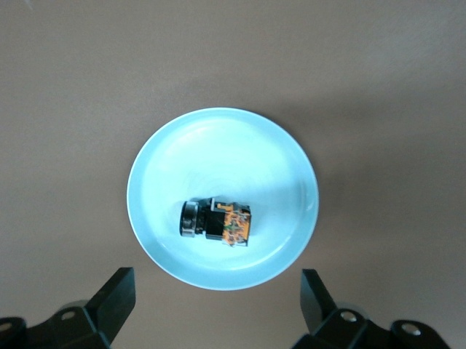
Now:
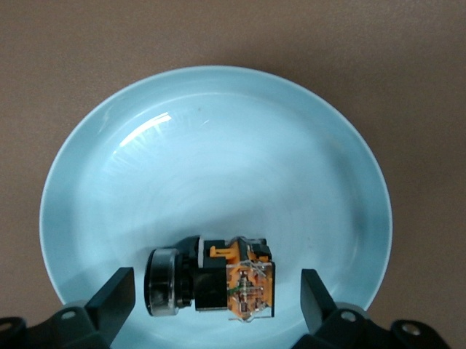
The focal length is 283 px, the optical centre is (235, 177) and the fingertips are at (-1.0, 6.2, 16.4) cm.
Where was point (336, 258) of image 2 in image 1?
[289, 223]
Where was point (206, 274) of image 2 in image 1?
[214, 215]
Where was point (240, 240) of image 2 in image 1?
[234, 203]
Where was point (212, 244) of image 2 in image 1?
[219, 203]
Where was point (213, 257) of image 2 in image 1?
[219, 208]
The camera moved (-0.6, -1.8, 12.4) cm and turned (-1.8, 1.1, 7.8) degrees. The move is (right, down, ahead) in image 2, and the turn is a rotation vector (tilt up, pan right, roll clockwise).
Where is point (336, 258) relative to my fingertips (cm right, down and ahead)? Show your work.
In image 1: (289, 223)
Lens distortion: small
Corrected for the turn = (289, 223) rotated by (1.8, -1.1, -7.8) degrees = (288, 206)
Shift in y = 206 − 258 = -52 px
Pixels from centre = 206 − 177 = 29 px
Depth = (focal length × move down − pixels from centre × move ahead) / shift = (283 × (-1.8) − 29 × 12.4) / (-52) = (-509.4 − 359.6) / (-52) = -869 / (-52) = 16.7 cm
Right of the camera = (x − centre x) × depth / focal length = (336 − 235) × 16.7 / 283 = 6.0 cm
Down from the camera = (y − centre y) × depth / focal length = (258 − 177) × 16.7 / 283 = 4.8 cm
From the fingertips = (right, down, depth) − fingertips = (6.0, 4.8, 16.7) − (-1.0, 6.2, 16.4) = (7.0, -1.4, 0.3) cm
Between the fingers? no
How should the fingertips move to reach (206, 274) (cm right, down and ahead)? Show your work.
In image 1: (214, 215)
Lens distortion: small
Corrected for the turn = (214, 215) rotated by (1.8, -1.1, -7.8) degrees = (213, 209)
Shift in y = 209 − 274 = -65 px
Pixels from centre = 209 − 177 = 32 px
Depth = (focal length × move down − pixels from centre × move ahead) / shift = (283 × (-1.8) − 32 × 12.4) / (-65) = (-509.4 − 396.8) / (-65) = -906.2 / (-65) = 13.9 cm
Right of the camera = (x − centre x) × depth / focal length = (206 − 235) × 13.9 / 283 = -1.4 cm
Down from the camera = (y − centre y) × depth / focal length = (274 − 177) × 13.9 / 283 = 4.8 cm
From the fingertips = (right, down, depth) − fingertips = (-1.4, 4.8, 13.9) − (-1.0, 6.2, 16.4) = (-0.4, -1.4, -2.5) cm
Between the fingers? maybe
